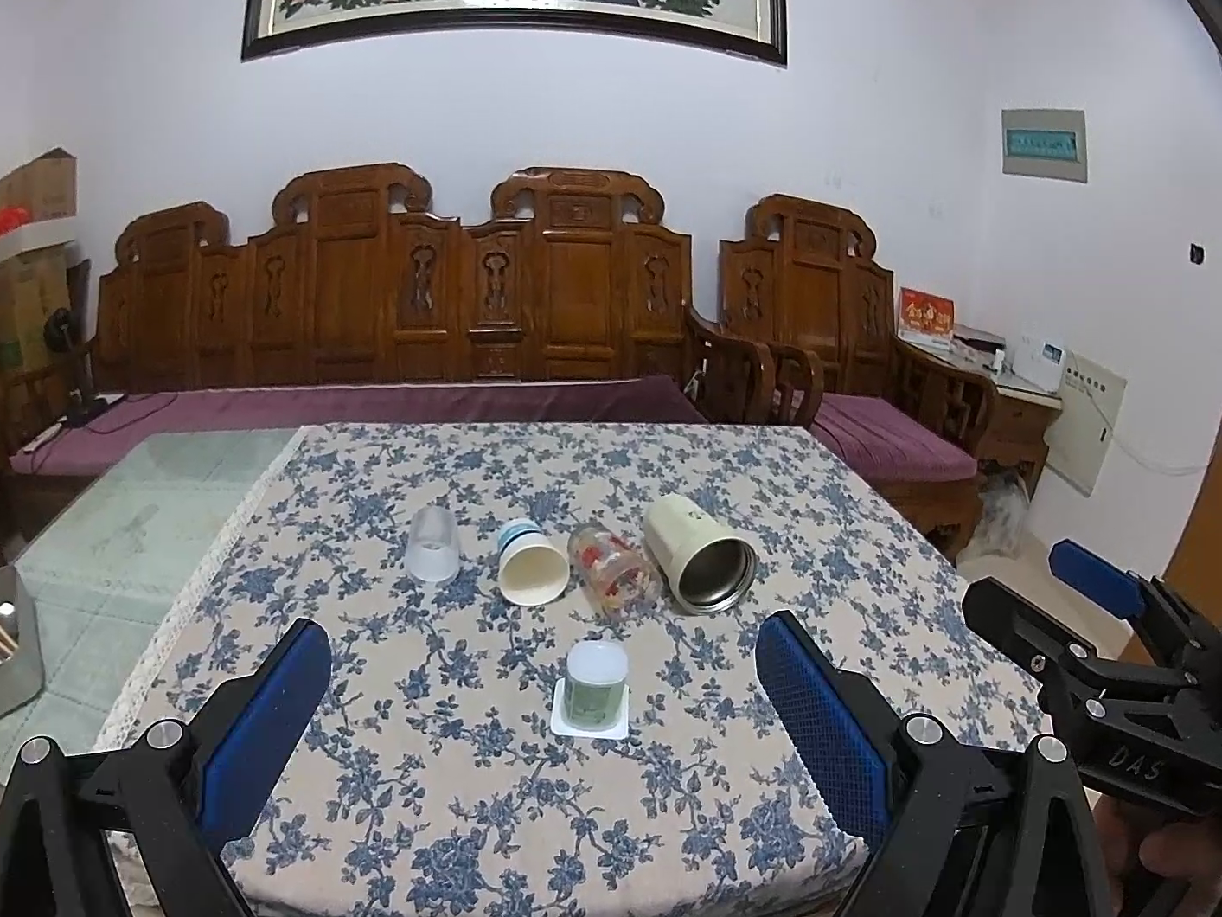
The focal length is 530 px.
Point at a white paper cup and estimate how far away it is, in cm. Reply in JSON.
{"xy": [534, 567], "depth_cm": 52.3}
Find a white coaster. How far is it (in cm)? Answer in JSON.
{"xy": [562, 727], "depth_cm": 39.4}
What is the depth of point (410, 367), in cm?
154.8
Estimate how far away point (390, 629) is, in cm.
48.7
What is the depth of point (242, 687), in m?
0.08
